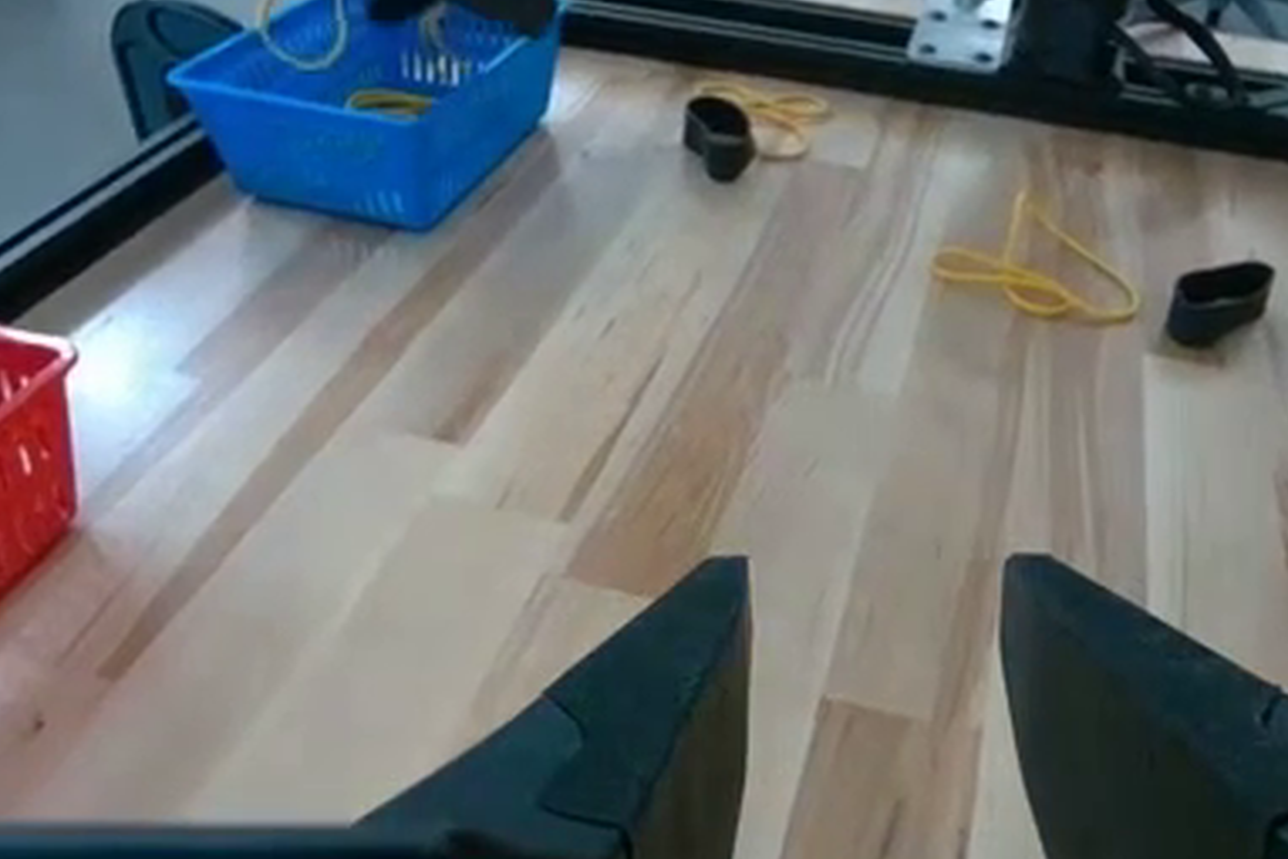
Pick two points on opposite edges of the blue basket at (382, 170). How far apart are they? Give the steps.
Physical span ≈ 14.4 cm
Edge pixels: (178, 68), (526, 133)
Apparent span = √((526 − 178)² + (133 − 68)²) = 354 px
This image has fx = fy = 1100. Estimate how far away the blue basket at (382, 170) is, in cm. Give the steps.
Depth = focal length × physical span ÷ apparent span = 1100 × 14.4 ÷ 354 = 44.7 cm
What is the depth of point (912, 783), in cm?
27.6
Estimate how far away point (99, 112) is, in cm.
235.5
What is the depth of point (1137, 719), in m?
0.07
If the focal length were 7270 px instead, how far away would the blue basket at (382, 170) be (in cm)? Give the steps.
Depth = focal length × physical span ÷ apparent span = 7270 × 14.4 ÷ 354 = 295.7 cm
